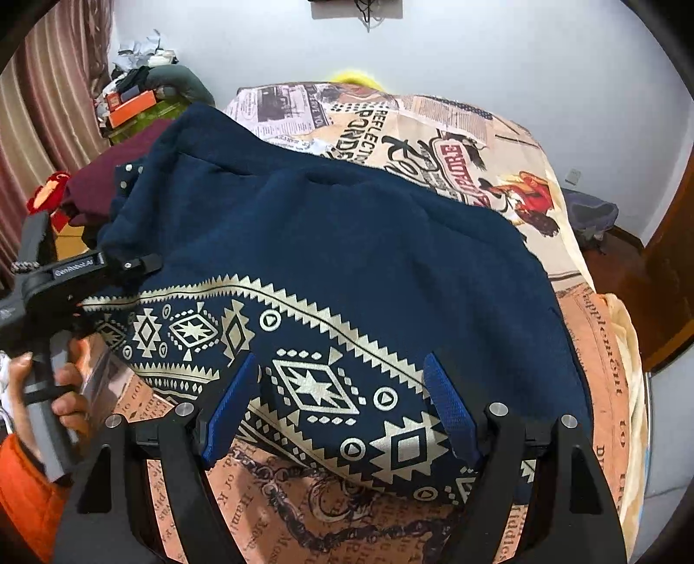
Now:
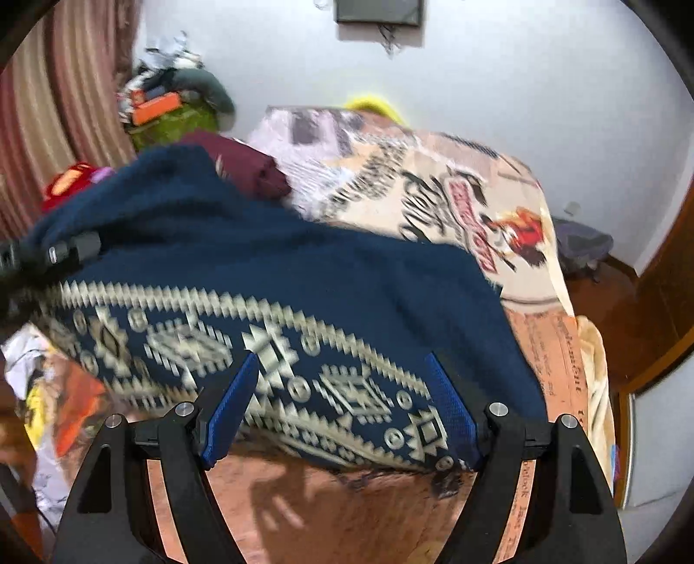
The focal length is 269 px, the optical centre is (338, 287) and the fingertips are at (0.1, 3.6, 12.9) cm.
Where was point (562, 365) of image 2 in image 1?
[597, 357]
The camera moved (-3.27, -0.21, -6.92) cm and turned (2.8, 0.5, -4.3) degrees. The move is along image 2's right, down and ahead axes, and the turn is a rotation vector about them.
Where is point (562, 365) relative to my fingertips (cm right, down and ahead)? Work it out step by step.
Match in image 1: (597, 357)
Lens distortion: too large to triangulate
Depth ≈ 20.5 cm
Right of the camera ≈ 24.1 cm
Down from the camera ≈ 8.4 cm
Offset = (right, down, depth) − fingertips = (24.1, 8.4, 20.5) − (0.1, 3.6, 12.9) = (24.0, 4.8, 7.6) cm
Between the fingers? no
